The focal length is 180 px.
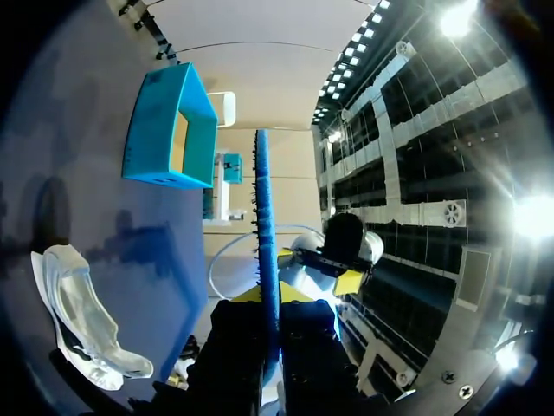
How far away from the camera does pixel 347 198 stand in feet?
19.316

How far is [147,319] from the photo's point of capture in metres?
0.357

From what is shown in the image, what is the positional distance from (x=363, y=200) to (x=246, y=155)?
4.049m

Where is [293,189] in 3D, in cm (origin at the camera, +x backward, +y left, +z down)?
(-249.6, -25.7, -32.0)

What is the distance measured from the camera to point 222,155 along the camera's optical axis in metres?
1.779

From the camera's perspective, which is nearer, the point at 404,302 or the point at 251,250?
the point at 251,250

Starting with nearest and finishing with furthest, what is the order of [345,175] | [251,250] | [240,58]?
[240,58]
[251,250]
[345,175]

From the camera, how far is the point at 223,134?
258.3cm

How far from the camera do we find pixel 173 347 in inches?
17.85

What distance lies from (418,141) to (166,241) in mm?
4693

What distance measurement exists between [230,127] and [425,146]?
4019mm

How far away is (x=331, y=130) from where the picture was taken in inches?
247.59

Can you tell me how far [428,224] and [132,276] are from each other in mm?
4454

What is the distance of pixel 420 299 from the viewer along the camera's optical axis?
9.369 ft

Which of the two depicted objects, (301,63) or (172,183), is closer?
(172,183)

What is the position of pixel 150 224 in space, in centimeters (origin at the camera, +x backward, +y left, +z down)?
(-44.8, 36.8, 3.6)

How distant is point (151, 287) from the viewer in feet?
1.364

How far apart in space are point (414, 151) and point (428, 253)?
2346mm

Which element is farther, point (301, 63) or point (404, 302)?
point (404, 302)

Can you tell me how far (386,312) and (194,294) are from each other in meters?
5.124

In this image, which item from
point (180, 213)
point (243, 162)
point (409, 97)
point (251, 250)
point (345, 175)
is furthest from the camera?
point (345, 175)

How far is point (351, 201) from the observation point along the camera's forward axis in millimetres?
5679

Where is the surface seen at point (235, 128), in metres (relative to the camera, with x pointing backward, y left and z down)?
(-2.711, 0.639, -1.364)
